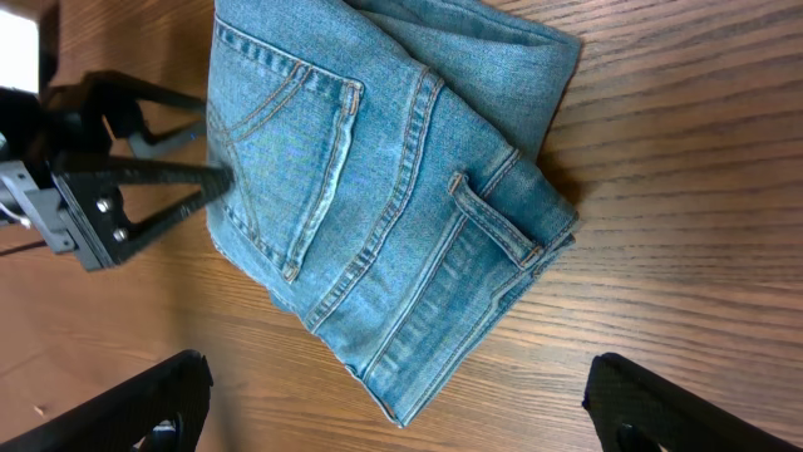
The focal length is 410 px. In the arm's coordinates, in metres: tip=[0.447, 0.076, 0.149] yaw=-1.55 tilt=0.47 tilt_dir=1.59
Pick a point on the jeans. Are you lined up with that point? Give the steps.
Jeans: at (389, 188)
Going straight down, the gripper lands at: (507, 214)
Offset right in the image ≈ -0.062 m
Offset up in the image ≈ 0.000 m
Image right, in the arm's axes = (cos(yaw), sin(yaw)) = (cos(-1.55), sin(-1.55)) = (0.021, -1.000)
Image up, in the arm's axes = (-sin(yaw), cos(yaw)) = (1.000, 0.021)
Move = offset right × image right + offset up × image up = -0.062 × (0.021, -1.000) + 0.000 × (1.000, 0.021) = (-0.001, 0.062) m
New position = tip + move = (0.447, 0.076) + (-0.001, 0.062) = (0.446, 0.138) m
Length of the move = √((-0.001)² + 0.062²) = 0.062 m
Lined up (within 0.02 m)? 0.062 ≥ 0.02, so no
